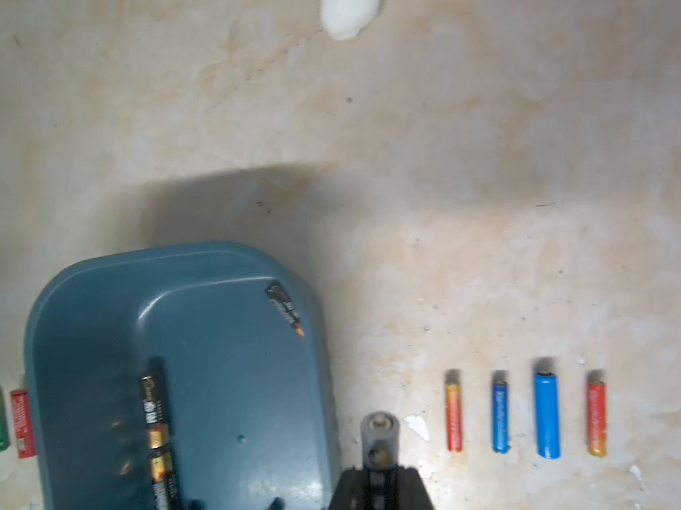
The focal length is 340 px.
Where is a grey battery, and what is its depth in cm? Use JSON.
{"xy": [378, 428], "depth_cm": 8.7}
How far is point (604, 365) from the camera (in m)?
0.218
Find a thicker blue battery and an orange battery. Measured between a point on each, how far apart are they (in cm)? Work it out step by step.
Thicker blue battery: pixel (547, 413), depth ≈ 21.1 cm
Orange battery: pixel (454, 413), depth ≈ 21.9 cm
Difference across the image ≈ 5.6 cm
Depth difference = 21.9 - 21.1 = 0.8 cm
Straight-line distance = √(difference across the image² + depth difference²) = √(5.6² + 0.8²) = 5.7 cm
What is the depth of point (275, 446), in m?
0.238
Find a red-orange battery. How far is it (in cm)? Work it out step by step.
Position in the image: (596, 413)
Edges: (596, 379), (597, 456)
Apparent size = √((597 - 596)² + (456 - 379)²) = 77 px
Actual size ≈ 4.5 cm
Depth = focal length × actual size / apparent size = 340 × 4.5 / 77 = 19.9 cm
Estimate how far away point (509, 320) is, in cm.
22.2
